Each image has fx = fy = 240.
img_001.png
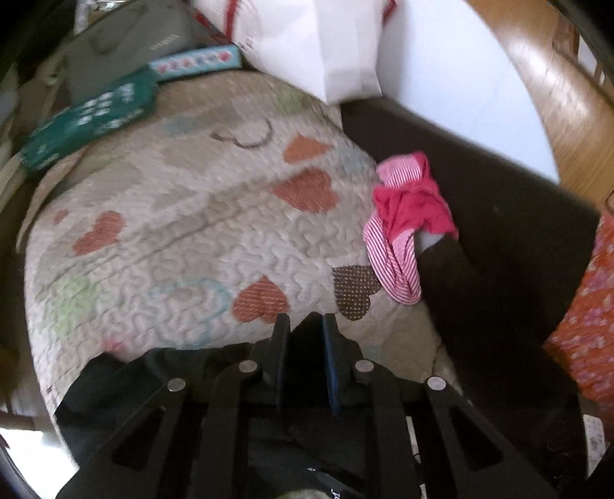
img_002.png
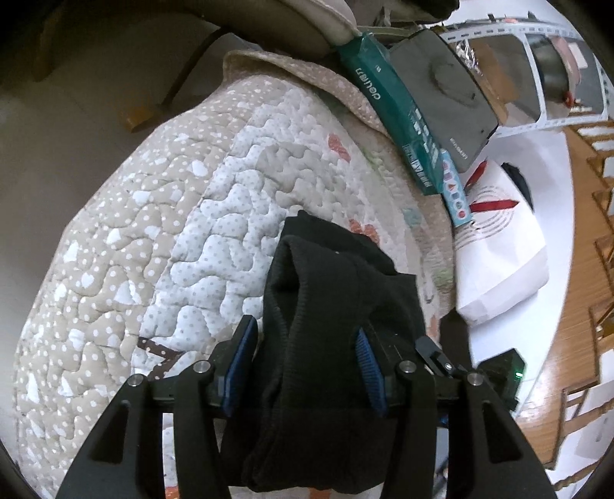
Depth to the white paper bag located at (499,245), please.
0.474 m.
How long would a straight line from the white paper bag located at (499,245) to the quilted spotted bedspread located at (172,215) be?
0.691 m.
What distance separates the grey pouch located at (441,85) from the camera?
0.427 m.
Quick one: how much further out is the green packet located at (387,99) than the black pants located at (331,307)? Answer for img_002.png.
0.182 m.
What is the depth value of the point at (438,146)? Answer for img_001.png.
0.338 m.
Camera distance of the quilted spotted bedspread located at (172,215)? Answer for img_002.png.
0.121 m.
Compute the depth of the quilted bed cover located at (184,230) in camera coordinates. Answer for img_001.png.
0.272 m.
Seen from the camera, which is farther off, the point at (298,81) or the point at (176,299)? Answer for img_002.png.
The point at (298,81).
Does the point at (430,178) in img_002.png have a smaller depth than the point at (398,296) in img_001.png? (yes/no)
No.
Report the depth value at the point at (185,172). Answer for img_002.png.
0.134 m.
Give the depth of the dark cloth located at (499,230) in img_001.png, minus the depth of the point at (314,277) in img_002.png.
0.166 m.
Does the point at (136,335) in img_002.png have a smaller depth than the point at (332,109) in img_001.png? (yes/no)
Yes.
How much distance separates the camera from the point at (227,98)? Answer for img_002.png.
0.179 m.
